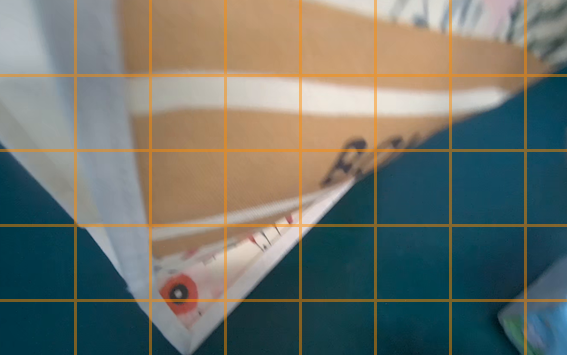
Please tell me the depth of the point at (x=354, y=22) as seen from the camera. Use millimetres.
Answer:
70mm
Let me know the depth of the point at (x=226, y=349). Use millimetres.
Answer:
164mm
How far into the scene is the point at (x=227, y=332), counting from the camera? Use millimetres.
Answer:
169mm
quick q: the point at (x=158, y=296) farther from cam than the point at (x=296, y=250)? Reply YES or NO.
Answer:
NO
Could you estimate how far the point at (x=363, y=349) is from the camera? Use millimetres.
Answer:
172mm
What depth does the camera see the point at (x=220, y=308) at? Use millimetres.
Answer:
171mm
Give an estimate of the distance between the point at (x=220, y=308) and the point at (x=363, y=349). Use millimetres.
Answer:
95mm
